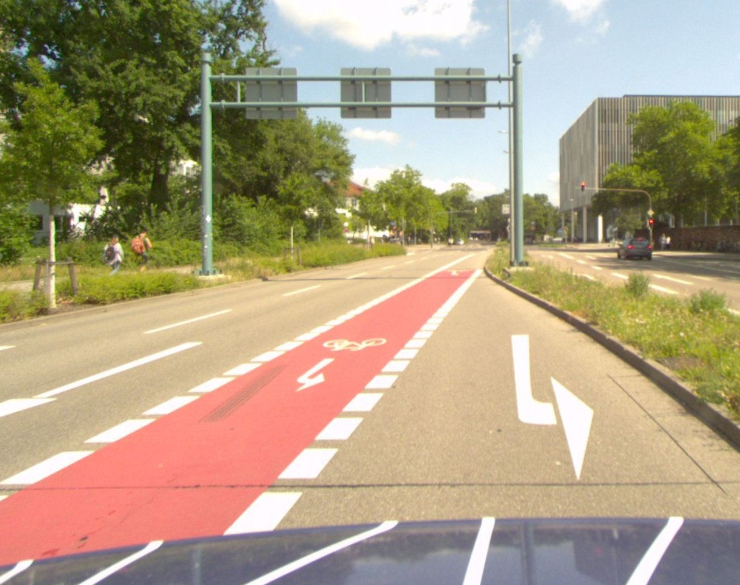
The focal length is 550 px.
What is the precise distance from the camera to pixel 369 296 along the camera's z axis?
1602 centimetres

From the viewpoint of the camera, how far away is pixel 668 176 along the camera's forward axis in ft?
166

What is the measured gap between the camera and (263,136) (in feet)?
119

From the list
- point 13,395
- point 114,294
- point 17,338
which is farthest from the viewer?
point 114,294

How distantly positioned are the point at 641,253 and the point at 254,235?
2470 cm

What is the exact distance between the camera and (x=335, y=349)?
8.95 m

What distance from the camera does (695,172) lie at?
48.8 meters

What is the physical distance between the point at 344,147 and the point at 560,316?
53.3 m

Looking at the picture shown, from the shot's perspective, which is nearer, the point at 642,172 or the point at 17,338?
the point at 17,338

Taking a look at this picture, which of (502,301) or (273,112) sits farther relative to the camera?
(273,112)

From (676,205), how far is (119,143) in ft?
161

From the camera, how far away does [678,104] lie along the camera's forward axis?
51.4 meters

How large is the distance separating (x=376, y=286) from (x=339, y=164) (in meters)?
31.8

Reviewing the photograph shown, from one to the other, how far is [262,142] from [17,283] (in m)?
18.5

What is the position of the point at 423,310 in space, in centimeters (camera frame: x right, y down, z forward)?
(129, 40, 1241)

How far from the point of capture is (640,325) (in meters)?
6.98

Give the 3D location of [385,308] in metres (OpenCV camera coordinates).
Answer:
(0.49, 0.37, 13.22)

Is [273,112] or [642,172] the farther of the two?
[642,172]

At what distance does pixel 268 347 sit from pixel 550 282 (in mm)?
7447

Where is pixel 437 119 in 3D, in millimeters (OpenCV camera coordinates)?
(2443, -6021, 18859)

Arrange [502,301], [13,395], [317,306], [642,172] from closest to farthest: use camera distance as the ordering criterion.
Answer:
[13,395] → [502,301] → [317,306] → [642,172]

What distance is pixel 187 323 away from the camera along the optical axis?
41.9 ft

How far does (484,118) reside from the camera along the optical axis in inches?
728
